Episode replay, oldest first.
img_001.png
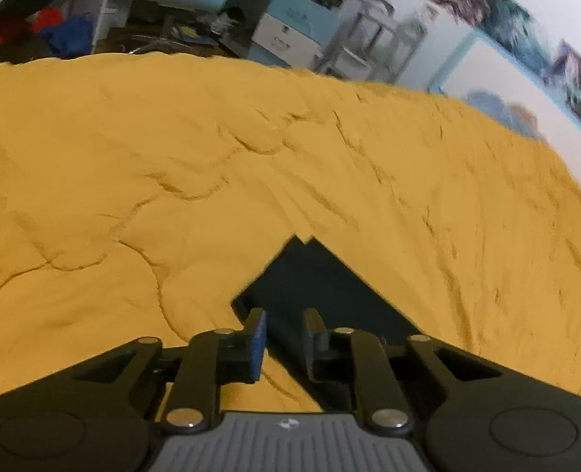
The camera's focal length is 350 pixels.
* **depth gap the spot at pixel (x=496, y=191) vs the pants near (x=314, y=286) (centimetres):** 52
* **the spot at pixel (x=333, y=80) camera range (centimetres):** 57
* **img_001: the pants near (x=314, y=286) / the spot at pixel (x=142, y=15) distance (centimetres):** 228
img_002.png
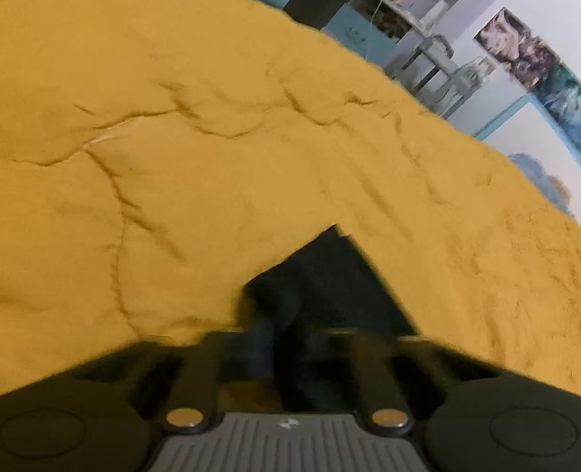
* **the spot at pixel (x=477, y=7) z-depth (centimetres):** 139
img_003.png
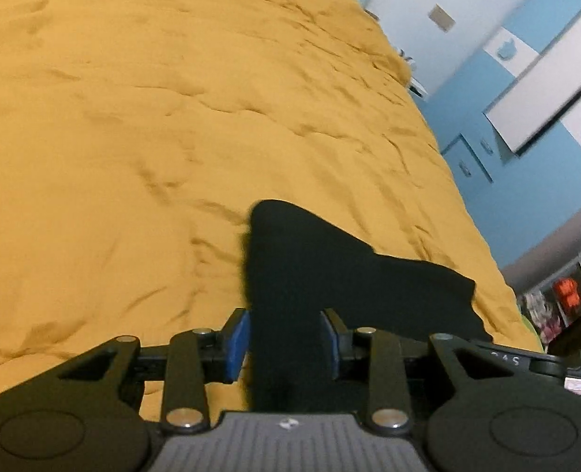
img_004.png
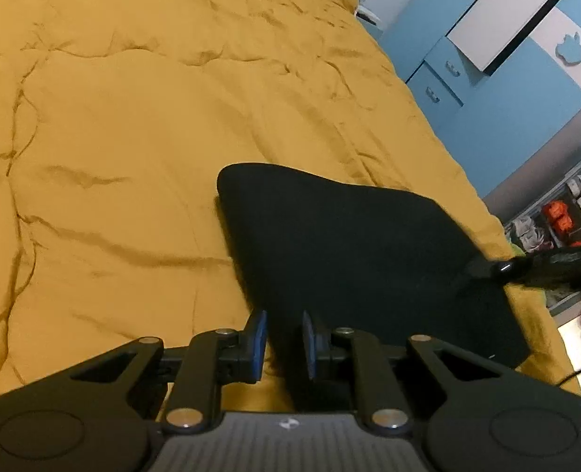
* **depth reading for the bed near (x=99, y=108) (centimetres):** 24
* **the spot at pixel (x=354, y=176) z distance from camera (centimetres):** 35
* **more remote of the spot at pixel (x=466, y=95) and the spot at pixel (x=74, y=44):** spot at pixel (x=466, y=95)
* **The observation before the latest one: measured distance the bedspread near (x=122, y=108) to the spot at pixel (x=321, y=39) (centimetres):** 75
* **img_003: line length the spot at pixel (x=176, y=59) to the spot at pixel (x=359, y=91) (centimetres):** 45
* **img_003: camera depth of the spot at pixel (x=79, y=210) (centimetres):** 22
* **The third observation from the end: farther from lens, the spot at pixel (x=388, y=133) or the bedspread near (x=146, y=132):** spot at pixel (x=388, y=133)
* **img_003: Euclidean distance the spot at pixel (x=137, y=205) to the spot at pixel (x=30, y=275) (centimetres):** 11
